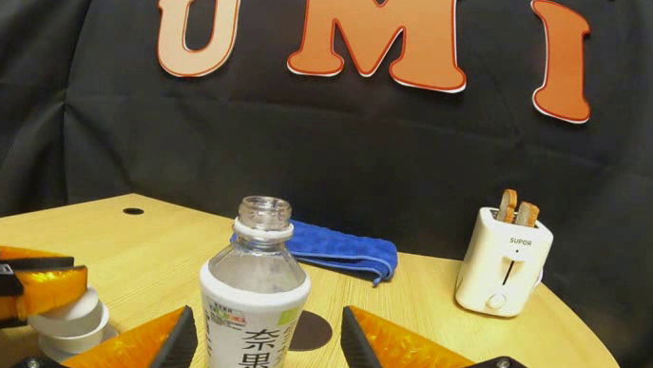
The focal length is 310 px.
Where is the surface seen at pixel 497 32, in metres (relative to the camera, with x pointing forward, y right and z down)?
(0.475, 0.370, -0.337)

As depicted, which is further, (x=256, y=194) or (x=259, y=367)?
(x=256, y=194)

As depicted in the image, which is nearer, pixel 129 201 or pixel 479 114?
pixel 479 114

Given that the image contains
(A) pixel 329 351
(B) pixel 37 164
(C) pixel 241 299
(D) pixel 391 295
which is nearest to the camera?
(C) pixel 241 299

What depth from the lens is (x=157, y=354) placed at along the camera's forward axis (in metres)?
0.09

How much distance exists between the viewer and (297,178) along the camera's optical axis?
2.085ft

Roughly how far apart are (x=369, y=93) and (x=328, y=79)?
0.09 m

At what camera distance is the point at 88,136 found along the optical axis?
67.5 cm

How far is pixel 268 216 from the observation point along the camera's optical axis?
0.527 ft

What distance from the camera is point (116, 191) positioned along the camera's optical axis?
2.340 feet

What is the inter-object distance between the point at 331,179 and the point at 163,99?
462mm

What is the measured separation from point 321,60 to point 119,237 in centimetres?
56.3

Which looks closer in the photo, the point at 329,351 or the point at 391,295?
the point at 329,351

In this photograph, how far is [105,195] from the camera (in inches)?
27.66

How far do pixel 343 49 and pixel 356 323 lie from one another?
1.831 ft

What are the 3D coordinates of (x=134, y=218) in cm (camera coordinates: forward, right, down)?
(57.4, -42.3, 9.0)

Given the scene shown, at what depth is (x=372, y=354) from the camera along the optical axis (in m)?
0.10

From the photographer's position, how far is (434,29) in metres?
0.50

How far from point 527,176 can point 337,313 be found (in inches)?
19.11

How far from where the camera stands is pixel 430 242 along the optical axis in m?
0.63

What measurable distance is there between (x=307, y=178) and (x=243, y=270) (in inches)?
19.06

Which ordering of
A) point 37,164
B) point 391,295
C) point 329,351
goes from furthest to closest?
point 37,164, point 391,295, point 329,351

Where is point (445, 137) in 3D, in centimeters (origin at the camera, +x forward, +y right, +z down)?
(56.0, 23.7, -10.1)
